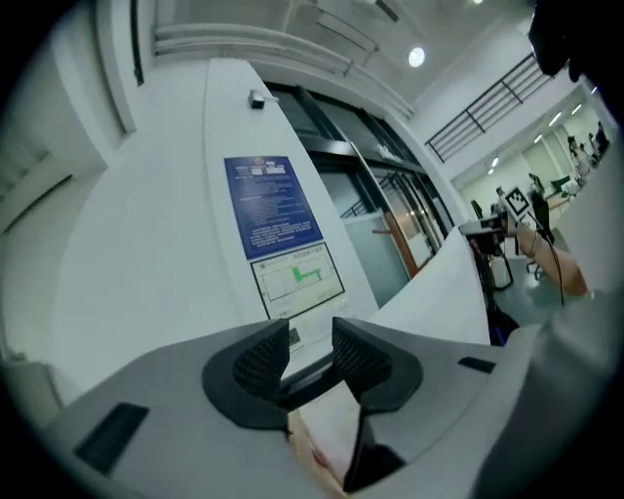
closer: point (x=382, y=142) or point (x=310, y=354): Point (x=310, y=354)
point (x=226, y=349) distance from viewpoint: 61mm
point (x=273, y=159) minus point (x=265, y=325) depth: 527mm
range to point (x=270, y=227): 513mm
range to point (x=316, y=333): 457mm
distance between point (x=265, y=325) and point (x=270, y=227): 449mm
